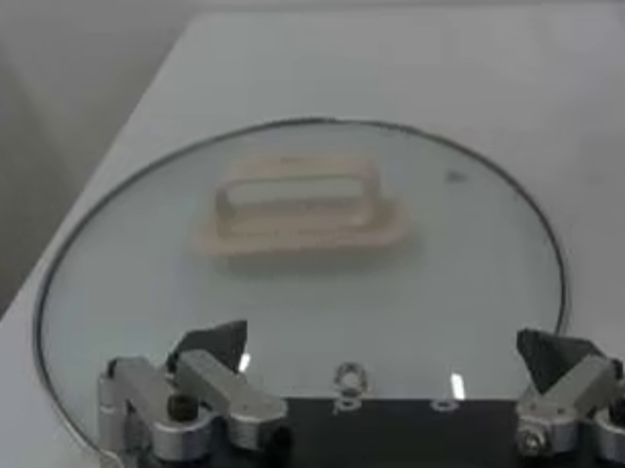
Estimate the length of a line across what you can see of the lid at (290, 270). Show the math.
Actual size ≈ 28.0 cm
Edges: (39, 297), (557, 242)
Size in pixels = √((557 − 39)² + (297 − 242)²) = 521 px
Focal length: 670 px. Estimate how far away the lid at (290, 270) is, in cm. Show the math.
Distance from the camera = focal length × actual size ÷ size in pixels = 670 × 28.0 ÷ 521 = 36.0 cm
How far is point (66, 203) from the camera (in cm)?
80.2
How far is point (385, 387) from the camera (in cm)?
30.0
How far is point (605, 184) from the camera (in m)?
0.41
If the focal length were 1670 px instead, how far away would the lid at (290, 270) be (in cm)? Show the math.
Distance from the camera = focal length × actual size ÷ size in pixels = 1670 × 28.0 ÷ 521 = 89.8 cm
